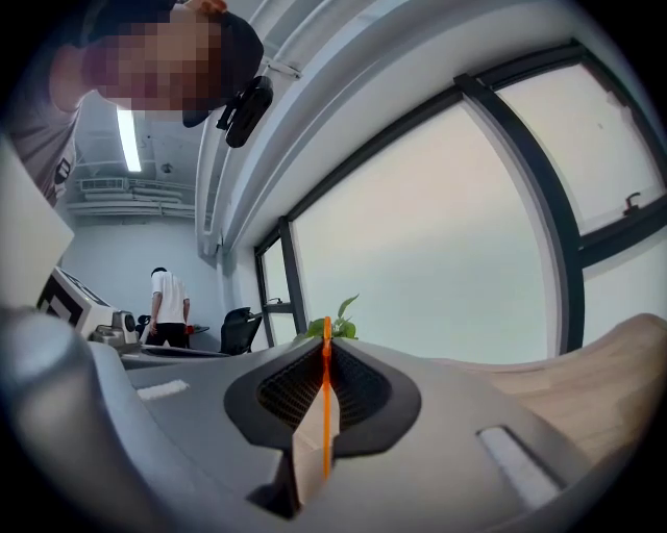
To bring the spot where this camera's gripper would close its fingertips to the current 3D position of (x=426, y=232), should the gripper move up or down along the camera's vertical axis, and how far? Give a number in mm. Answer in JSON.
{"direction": "up", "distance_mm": 194}

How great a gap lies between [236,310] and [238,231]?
1.127 m

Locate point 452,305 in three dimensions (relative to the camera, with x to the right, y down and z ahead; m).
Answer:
(0.502, 0.175, 0.563)

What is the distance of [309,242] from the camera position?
1.262 m

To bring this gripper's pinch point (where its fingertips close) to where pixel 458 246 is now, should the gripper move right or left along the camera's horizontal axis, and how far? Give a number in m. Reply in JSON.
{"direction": "right", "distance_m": 0.513}

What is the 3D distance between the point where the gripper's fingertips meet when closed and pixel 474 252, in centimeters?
69.1

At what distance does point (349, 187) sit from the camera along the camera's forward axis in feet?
3.083

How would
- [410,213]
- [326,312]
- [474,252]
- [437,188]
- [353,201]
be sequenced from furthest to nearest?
1. [326,312]
2. [353,201]
3. [410,213]
4. [437,188]
5. [474,252]

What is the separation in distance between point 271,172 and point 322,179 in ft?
1.352

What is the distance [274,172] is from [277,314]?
1.442 m

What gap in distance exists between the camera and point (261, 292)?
1921 millimetres

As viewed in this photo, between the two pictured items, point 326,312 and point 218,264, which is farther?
point 218,264

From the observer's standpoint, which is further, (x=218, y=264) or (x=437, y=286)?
(x=218, y=264)

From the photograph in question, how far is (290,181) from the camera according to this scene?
3.212ft

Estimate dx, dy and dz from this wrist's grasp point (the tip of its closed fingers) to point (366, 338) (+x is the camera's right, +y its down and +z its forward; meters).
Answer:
(0.203, 0.399, 0.785)

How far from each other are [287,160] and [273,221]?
0.704 meters

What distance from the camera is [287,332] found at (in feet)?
5.170

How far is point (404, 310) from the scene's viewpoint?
2.371 ft

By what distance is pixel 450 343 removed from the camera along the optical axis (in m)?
0.560

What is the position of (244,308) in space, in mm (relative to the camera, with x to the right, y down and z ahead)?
(-796, 396, 1266)

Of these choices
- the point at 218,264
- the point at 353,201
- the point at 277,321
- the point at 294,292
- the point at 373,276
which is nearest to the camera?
the point at 373,276

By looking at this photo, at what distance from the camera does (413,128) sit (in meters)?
0.607

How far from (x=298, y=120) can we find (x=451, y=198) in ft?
3.050

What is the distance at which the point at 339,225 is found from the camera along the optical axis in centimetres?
101.5

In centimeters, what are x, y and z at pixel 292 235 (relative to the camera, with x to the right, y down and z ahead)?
(-38.6, -26.5, 142.1)

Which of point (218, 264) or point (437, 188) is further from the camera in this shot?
point (218, 264)

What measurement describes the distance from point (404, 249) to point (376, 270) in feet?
0.624
